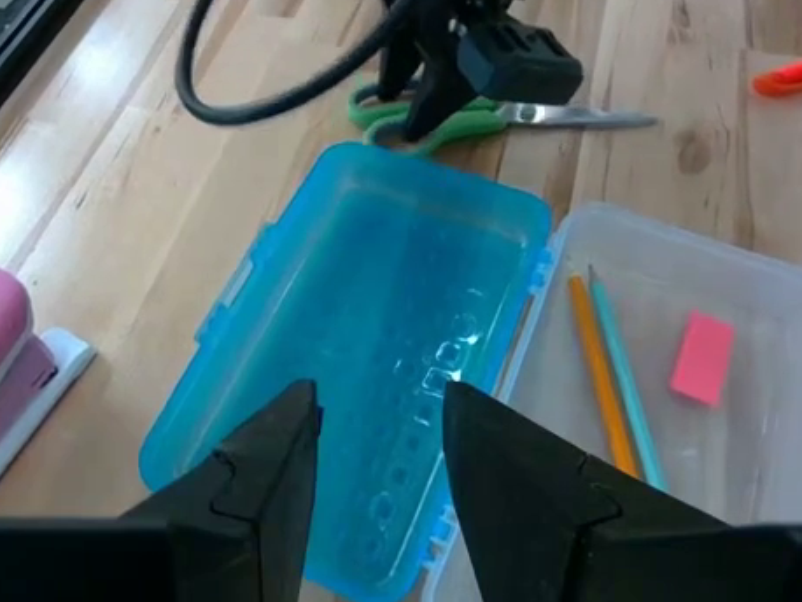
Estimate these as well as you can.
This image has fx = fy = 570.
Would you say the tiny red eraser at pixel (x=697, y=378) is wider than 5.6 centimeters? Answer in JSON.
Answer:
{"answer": false}
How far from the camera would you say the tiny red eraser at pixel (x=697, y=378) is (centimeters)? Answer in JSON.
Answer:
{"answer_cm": 27.5}
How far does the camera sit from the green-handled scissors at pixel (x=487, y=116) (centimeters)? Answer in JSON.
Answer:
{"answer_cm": 36.1}
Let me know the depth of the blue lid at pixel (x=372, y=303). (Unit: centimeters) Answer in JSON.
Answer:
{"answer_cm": 32.0}
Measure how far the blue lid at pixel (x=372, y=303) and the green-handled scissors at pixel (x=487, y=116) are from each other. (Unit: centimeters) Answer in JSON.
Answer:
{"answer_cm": 14.8}
